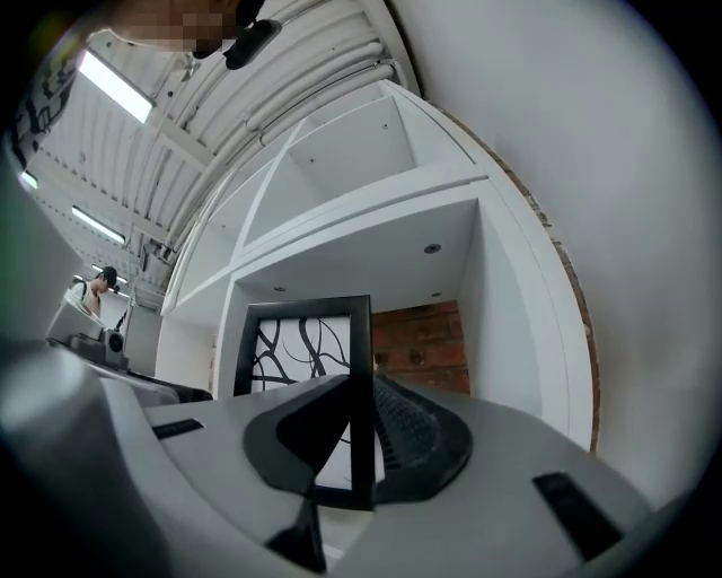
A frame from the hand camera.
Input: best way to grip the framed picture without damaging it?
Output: Gently, by the frame edge
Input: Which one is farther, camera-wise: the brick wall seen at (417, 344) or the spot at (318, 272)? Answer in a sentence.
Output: The brick wall seen at (417, 344) sits farther back.
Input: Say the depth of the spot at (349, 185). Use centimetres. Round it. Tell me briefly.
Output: Somewhere near 38 cm.
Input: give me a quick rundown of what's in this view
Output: A gripper is in front of a black-framed picture with dark curving lines on a white background, at a white shelving unit. Red brick shows behind the shelf opening, and the ceiling has exposed pipes and strip lights. A person in a dark cap is off in the background on the left.
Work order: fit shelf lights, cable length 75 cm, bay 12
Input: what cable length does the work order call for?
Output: The work order calls for a cable length of 75 cm.
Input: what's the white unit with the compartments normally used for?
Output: It's normally used for storing or displaying things.
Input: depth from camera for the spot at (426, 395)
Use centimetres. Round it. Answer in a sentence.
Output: The camera is 7 cm from the spot at (426, 395).
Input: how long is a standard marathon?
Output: A standard marathon is about 42.2 km long.
